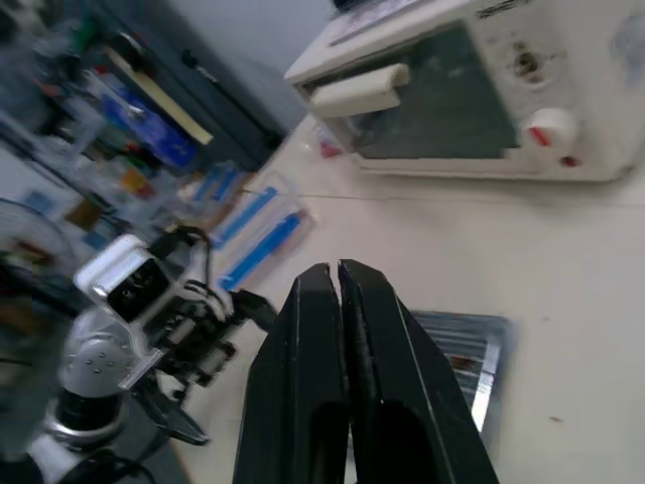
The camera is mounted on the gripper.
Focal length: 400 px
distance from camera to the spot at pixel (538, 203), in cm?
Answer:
37.2 cm.
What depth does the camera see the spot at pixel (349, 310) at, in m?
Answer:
0.080 m.
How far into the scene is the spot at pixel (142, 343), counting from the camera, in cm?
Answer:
28.7 cm.
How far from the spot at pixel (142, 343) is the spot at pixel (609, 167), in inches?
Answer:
15.2 in.
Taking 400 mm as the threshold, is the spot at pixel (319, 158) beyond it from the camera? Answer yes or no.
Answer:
Yes.
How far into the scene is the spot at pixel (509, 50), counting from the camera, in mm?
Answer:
264 mm.
